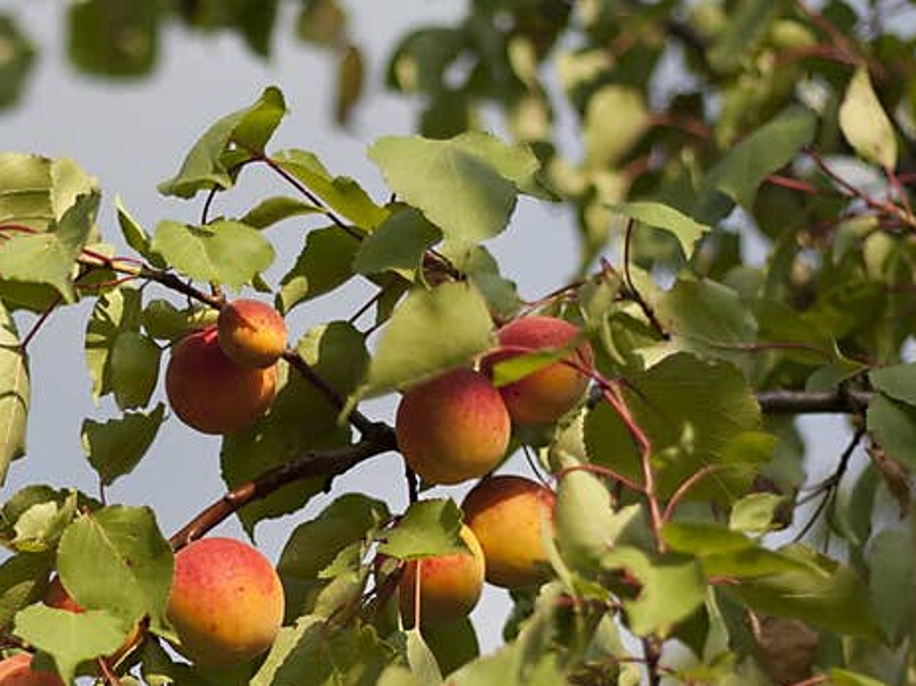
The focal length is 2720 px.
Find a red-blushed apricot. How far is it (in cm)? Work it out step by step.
Pixel: (224, 601)
Endpoints: (220, 536), (230, 667)
Size in the image = √((230 - 220)² + (667 - 536)²) = 131 px
Physical size ≈ 4.1 cm
Depth = focal length × physical size / size in the image = 2720 × 4.1 / 131 = 85.1 cm
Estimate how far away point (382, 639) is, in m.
0.85
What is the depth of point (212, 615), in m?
0.85
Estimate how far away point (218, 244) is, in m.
0.83
